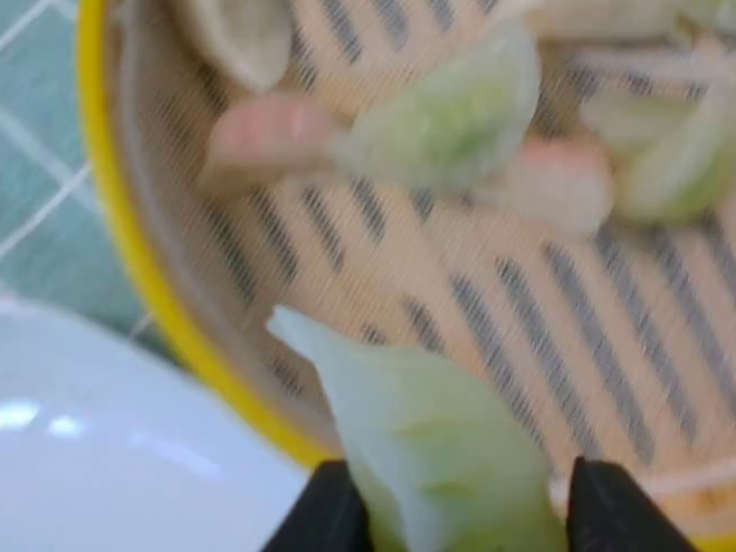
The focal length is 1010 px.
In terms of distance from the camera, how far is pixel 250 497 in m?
0.298

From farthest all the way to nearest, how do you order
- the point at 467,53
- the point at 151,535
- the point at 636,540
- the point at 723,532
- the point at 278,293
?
1. the point at 151,535
2. the point at 278,293
3. the point at 467,53
4. the point at 723,532
5. the point at 636,540

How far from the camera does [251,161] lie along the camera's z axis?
275 mm

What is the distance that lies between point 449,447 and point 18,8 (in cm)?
26.4

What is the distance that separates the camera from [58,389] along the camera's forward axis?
11.83 inches

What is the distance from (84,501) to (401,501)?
0.732 ft

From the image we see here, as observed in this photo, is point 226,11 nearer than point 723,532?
No

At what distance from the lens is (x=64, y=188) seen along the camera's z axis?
12.46 inches

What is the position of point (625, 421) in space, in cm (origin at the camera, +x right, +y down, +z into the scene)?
(6.9, 3.9, 26.8)

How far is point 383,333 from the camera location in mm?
277

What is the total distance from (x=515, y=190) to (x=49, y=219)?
0.146 meters

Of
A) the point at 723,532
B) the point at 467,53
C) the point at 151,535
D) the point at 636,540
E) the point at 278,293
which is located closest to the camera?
the point at 636,540

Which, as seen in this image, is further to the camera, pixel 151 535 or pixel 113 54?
pixel 151 535

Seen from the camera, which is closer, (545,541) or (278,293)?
(545,541)

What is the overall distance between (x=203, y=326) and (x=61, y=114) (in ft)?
0.358

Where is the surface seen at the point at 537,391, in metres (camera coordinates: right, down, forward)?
(0.046, 0.031, 0.271)

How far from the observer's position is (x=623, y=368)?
269 mm

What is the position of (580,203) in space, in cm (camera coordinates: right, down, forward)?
(5.4, -1.8, 25.5)

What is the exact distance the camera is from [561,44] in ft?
0.866

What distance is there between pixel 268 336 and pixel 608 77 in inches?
4.51

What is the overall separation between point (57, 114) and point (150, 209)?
0.084 metres

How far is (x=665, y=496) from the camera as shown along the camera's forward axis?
259mm

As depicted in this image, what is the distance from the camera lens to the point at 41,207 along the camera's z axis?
31.6 centimetres
